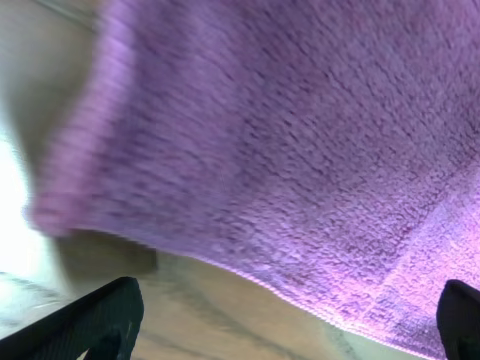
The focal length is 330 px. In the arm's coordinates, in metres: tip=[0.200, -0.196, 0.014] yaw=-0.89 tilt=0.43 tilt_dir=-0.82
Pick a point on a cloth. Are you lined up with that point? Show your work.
Cloth: at (342, 146)
Spot straight below the gripper: (257, 252)
Error right in the image ≈ 0.033 m
Error up in the image ≈ 0.034 m
Image right, in the arm's axes = (cos(yaw), sin(yaw)) = (cos(-0.89), sin(-0.89)) = (0.629, -0.777)
Image up, in the arm's axes = (-sin(yaw), cos(yaw)) = (0.777, 0.629)
Move = error right * image right + error up * image up = 0.033 * (0.629, -0.777) + 0.034 * (0.777, 0.629) = (0.047, -0.004) m
New position = tip + move = (0.200, -0.196) + (0.047, -0.004) = (0.247, -0.200) m
Length of the move = sqrt(0.047^2 + (-0.004)^2) = 0.047 m
Lined up (within 0.02 m)? 0.047 >= 0.02, so no
